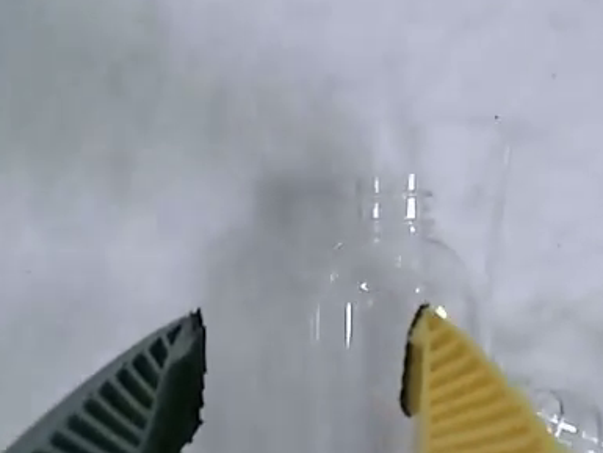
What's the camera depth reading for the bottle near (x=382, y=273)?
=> 189 millimetres
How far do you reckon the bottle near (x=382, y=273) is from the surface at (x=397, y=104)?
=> 46 millimetres
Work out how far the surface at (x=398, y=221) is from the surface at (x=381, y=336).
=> 31 millimetres
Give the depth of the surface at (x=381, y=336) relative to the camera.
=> 186 millimetres
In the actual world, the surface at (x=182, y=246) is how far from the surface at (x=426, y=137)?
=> 73 millimetres
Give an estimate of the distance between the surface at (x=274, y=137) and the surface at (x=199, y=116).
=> 20 millimetres
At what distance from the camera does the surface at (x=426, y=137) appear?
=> 196 millimetres
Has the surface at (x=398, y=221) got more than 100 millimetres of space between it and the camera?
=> yep
